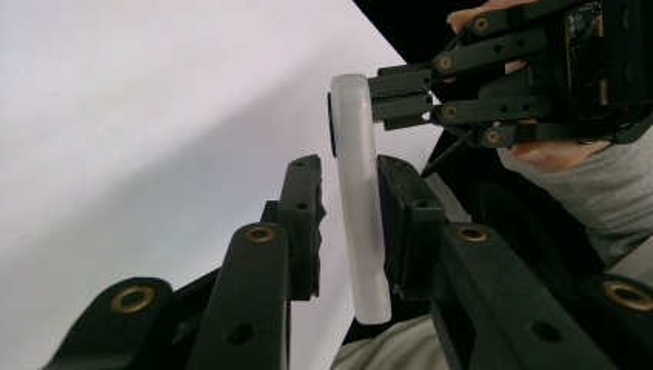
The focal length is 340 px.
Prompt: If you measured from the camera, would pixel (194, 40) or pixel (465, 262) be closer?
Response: pixel (465, 262)

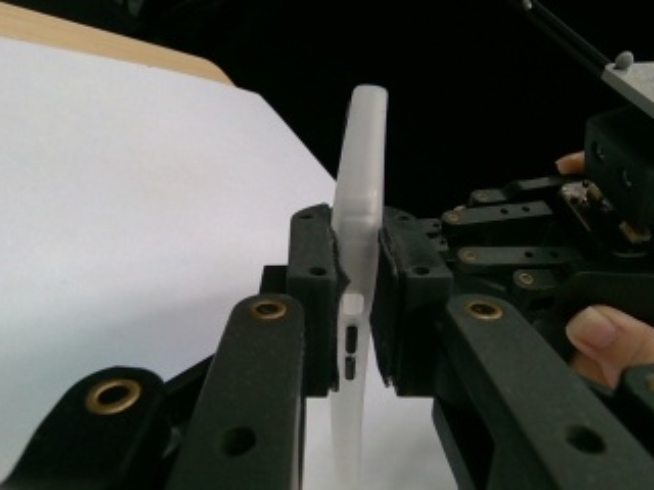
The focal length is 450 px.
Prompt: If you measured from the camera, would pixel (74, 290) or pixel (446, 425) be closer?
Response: pixel (446, 425)

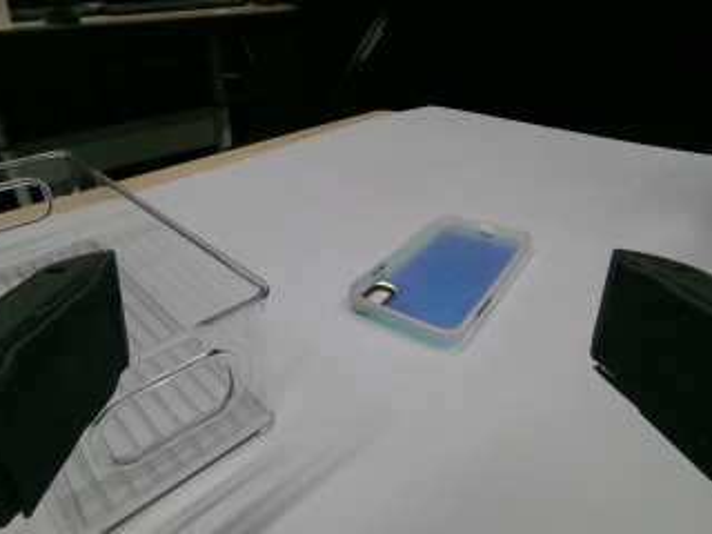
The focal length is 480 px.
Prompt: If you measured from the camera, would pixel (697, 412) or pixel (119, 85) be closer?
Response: pixel (697, 412)

